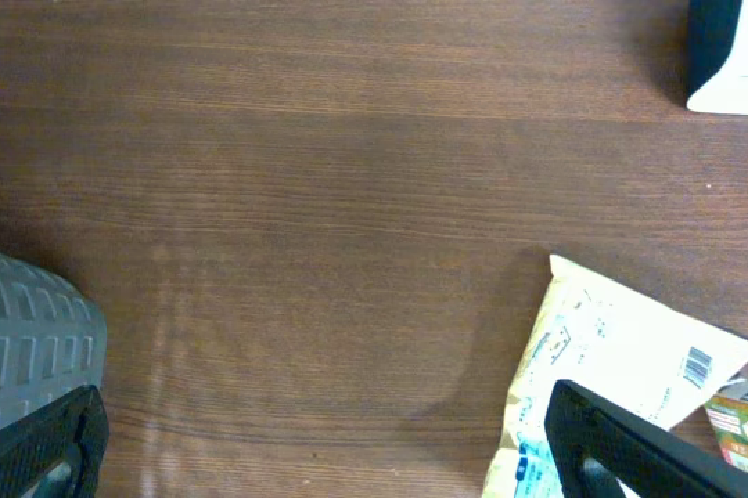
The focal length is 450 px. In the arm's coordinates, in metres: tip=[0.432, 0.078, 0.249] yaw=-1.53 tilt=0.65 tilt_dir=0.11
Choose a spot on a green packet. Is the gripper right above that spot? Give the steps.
Green packet: at (738, 407)
Spot straight below the gripper: (344, 356)
Offset right in the picture ≈ 0.272 m
Offset up in the picture ≈ -0.030 m
Picture right, in the arm's axes = (cos(yaw), sin(yaw)) = (cos(-1.53), sin(-1.53)) = (0.041, -0.999)
Picture up, in the arm's axes = (-sin(yaw), cos(yaw)) = (0.999, 0.041)
Move = offset right × picture right + offset up × picture up = 0.272 × (0.041, -0.999) + (-0.030) × (0.999, 0.041) = (-0.019, -0.273) m
New position = tip + move = (0.432, 0.078) + (-0.019, -0.273) = (0.413, -0.195) m
Distance to move = √((-0.019)² + (-0.273)²) = 0.274 m
Lined up (within 0.02 m)? 0.274 ≥ 0.02, so no
